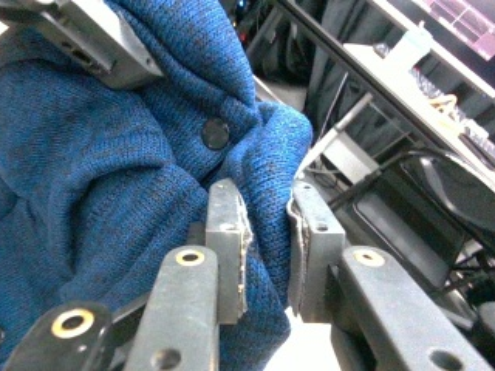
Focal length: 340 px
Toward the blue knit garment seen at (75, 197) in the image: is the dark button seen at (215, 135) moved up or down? down
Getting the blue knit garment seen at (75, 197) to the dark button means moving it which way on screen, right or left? right
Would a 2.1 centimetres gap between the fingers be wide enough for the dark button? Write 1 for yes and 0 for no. 1
